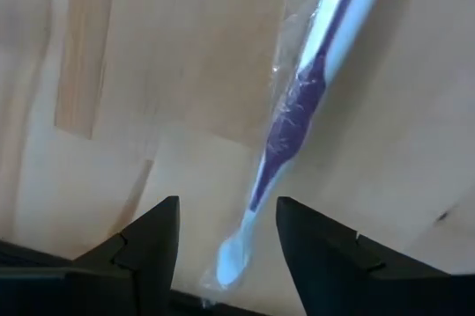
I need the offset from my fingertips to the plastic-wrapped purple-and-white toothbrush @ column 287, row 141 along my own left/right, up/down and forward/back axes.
right by 2.1 centimetres, up by 2.7 centimetres, forward by 0.1 centimetres
